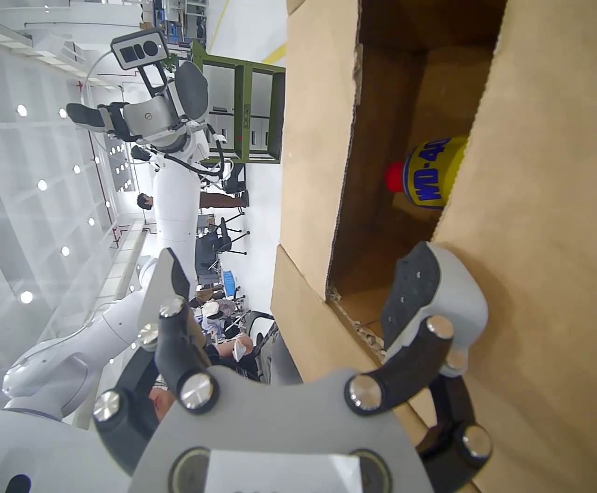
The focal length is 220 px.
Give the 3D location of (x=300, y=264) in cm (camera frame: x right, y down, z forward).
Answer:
(1.2, 2.4, 23.4)

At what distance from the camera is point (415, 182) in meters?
0.197

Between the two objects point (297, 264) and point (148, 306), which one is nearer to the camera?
point (148, 306)

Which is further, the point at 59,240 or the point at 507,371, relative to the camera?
the point at 59,240

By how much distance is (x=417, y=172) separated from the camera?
193 mm

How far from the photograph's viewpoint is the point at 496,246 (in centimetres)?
7.6

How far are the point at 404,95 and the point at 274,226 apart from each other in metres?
2.302

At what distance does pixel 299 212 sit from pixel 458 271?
15.0 centimetres

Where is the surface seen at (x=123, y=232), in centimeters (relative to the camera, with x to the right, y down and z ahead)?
(-429.6, -27.2, 582.2)

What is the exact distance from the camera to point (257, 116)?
179.2 cm

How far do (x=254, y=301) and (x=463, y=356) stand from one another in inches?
145.23

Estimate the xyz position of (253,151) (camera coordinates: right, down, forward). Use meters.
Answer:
(-0.289, -0.757, 1.867)

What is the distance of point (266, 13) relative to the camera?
2105 millimetres

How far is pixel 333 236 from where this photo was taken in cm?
16.7

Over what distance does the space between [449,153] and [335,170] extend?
0.101m

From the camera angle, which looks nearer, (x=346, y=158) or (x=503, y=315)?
(x=503, y=315)

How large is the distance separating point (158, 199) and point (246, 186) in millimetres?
3209

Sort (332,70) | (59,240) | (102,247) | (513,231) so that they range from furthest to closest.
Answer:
1. (102,247)
2. (59,240)
3. (332,70)
4. (513,231)

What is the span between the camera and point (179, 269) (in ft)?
0.359

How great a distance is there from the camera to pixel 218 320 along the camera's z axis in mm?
3809

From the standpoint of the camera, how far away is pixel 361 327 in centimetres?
17.1

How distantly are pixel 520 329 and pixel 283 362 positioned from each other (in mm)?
883

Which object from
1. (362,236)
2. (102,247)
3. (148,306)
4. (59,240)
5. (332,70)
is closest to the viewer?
(148,306)
